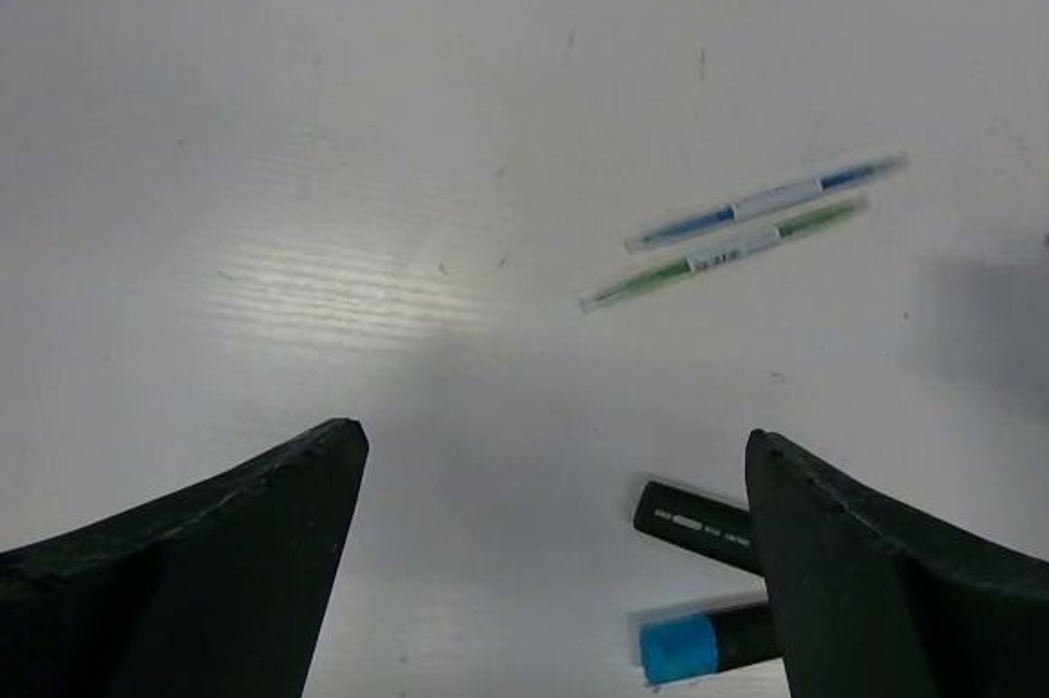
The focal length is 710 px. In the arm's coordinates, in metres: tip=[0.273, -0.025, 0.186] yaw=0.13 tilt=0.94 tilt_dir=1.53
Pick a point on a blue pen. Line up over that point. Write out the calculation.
Blue pen: at (762, 203)
Going straight down, the gripper lands at: (480, 415)
Gap right in the picture ≈ 0.133 m
Gap up in the picture ≈ 0.103 m
Picture right, in the arm's axes = (cos(yaw), sin(yaw)) = (cos(0.13), sin(0.13)) = (0.992, 0.130)
Picture up, in the arm's axes = (-sin(yaw), cos(yaw)) = (-0.130, 0.992)
Move = gap right * picture right + gap up * picture up = 0.133 * (0.992, 0.130) + 0.103 * (-0.130, 0.992) = (0.119, 0.119) m
New position = tip + move = (0.273, -0.025) + (0.119, 0.119) = (0.392, 0.094) m
Length of the move = sqrt(0.119^2 + 0.119^2) = 0.168 m
Lined up to begin with (within 0.02 m)? 0.168 >= 0.02, so no
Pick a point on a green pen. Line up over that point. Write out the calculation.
Green pen: at (717, 255)
Going straight down, the gripper lands at: (480, 415)
Gap right in the picture ≈ 0.111 m
Gap up in the picture ≈ 0.075 m
Picture right, in the arm's axes = (cos(yaw), sin(yaw)) = (cos(0.13), sin(0.13)) = (0.992, 0.130)
Picture up, in the arm's axes = (-sin(yaw), cos(yaw)) = (-0.130, 0.992)
Move = gap right * picture right + gap up * picture up = 0.111 * (0.992, 0.130) + 0.075 * (-0.130, 0.992) = (0.100, 0.089) m
New position = tip + move = (0.273, -0.025) + (0.100, 0.089) = (0.373, 0.064) m
Length of the move = sqrt(0.100^2 + 0.089^2) = 0.134 m
Lined up to begin with (within 0.02 m)? 0.134 >= 0.02, so no
